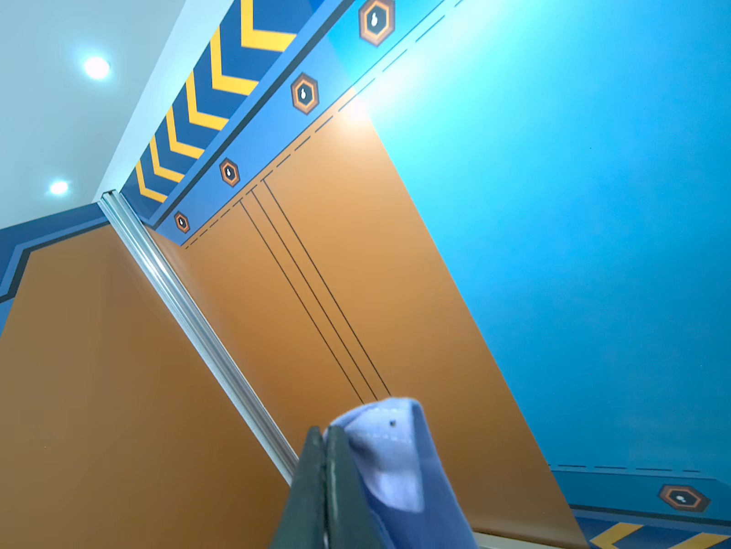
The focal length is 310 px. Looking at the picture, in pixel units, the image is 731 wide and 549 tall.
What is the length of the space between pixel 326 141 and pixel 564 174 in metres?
0.282

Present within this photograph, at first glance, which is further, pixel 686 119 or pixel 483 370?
pixel 483 370

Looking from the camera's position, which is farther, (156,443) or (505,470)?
(156,443)

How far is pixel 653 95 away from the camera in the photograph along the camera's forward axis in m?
0.302

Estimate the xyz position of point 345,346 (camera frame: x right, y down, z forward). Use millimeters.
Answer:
(-42, 126, 584)

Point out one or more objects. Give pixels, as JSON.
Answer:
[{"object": "cloth", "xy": [391, 457]}]

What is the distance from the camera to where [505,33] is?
1.031 feet

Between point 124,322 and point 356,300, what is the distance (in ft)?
1.688

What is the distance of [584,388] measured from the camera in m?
0.447

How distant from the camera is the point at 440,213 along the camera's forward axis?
0.413m

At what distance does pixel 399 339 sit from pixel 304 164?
12.01 inches

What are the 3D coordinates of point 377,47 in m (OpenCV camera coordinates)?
(0.012, -0.246, 0.354)

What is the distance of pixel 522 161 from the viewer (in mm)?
357

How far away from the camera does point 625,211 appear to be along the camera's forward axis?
1.136ft

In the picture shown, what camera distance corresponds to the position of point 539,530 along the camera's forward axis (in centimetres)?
59.0

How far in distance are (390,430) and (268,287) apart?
54.1 cm

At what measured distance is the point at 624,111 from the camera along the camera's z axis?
31.2cm

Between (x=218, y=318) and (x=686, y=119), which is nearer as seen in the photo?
(x=686, y=119)
